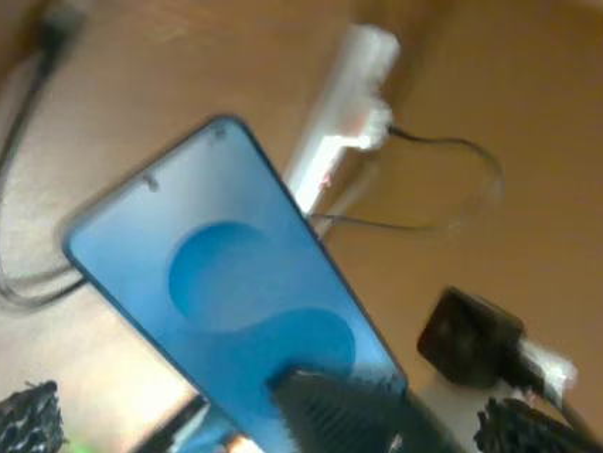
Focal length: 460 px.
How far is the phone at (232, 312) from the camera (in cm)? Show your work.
True size ≈ 7.4 cm
Opposite edges: (168, 360), (322, 247)
Size in the image = sqrt((322 - 168)^2 + (360 - 247)^2) = 191 px
Depth = focal length * true size / size in the image = 460 * 7.4 / 191 = 17.8 cm
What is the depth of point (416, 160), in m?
0.833
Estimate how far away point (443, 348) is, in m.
0.248
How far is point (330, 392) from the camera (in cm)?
19.7
